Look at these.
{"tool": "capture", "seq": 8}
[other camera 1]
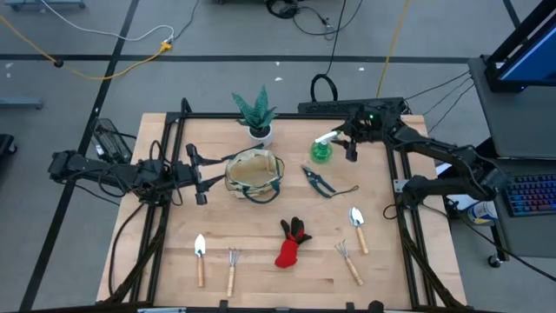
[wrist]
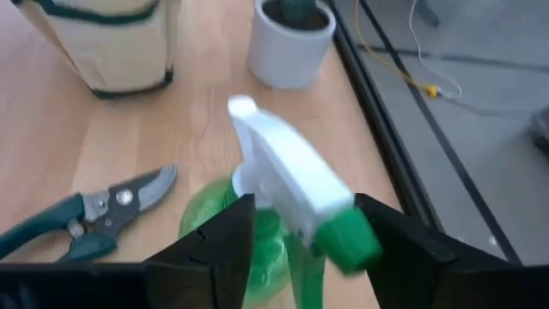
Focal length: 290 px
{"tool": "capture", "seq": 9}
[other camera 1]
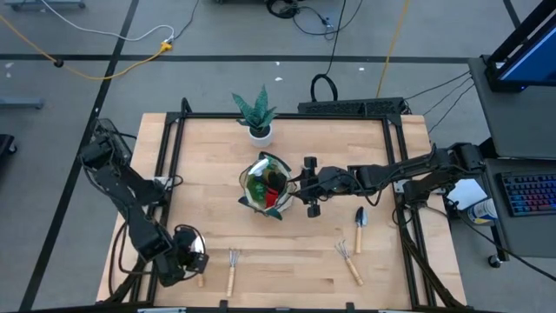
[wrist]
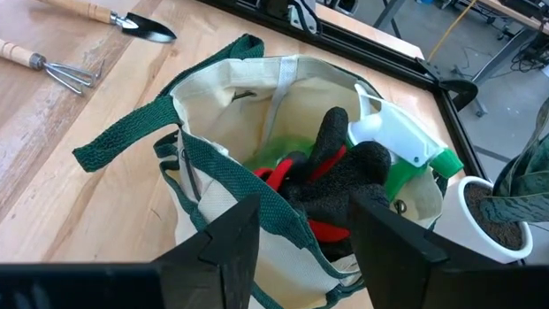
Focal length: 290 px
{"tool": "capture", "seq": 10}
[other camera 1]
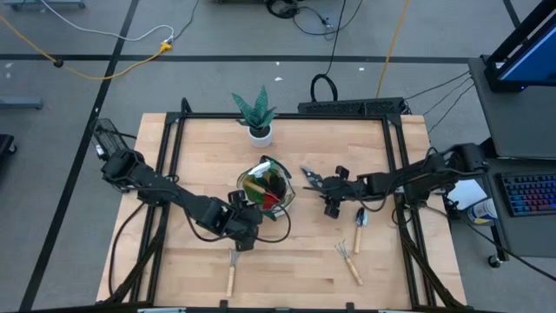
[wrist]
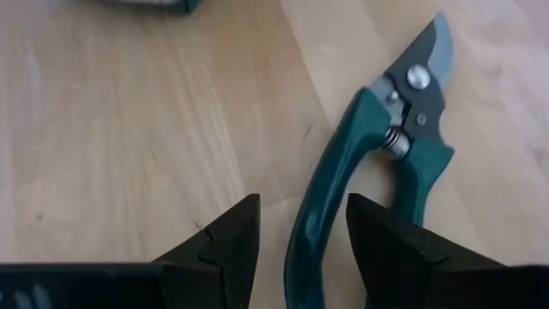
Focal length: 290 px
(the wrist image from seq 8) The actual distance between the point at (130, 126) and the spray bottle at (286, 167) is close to 0.24 m.
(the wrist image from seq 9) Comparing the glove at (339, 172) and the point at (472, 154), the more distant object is the point at (472, 154).
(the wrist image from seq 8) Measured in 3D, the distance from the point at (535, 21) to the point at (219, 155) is 4.15 m.
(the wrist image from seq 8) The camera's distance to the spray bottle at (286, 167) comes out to 0.09 m.
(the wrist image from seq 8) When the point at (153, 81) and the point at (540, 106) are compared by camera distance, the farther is the point at (540, 106).
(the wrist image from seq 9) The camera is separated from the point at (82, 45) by 0.34 m.
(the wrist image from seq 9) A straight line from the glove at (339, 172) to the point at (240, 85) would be 0.09 m long.
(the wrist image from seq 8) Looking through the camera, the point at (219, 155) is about 0.28 m away.
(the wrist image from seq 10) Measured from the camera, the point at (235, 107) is 0.14 m away.
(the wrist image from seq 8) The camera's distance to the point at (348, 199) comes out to 0.08 m.
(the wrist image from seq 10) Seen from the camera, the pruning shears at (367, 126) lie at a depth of 0.12 m.
